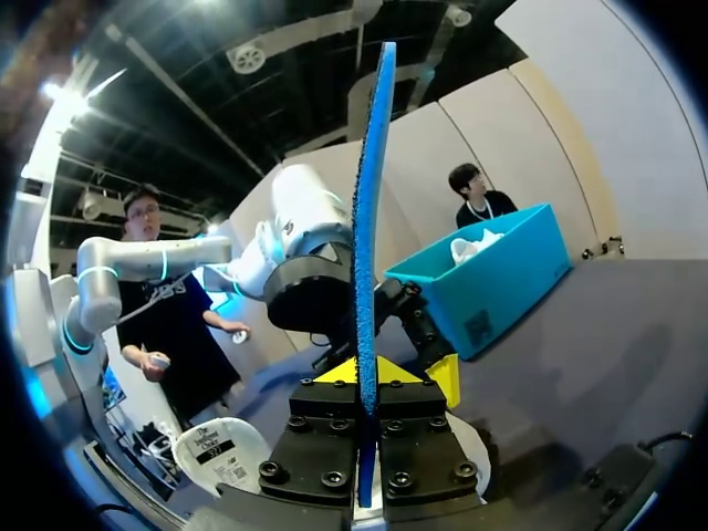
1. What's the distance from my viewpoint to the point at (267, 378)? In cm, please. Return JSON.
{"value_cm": 71.1}
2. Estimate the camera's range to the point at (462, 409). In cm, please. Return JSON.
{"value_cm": 22.8}
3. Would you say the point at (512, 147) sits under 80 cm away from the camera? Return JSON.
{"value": false}
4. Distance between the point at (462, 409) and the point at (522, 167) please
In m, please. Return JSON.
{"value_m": 2.025}
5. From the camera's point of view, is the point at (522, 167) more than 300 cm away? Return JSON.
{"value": false}
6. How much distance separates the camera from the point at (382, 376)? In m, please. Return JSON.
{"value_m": 0.091}
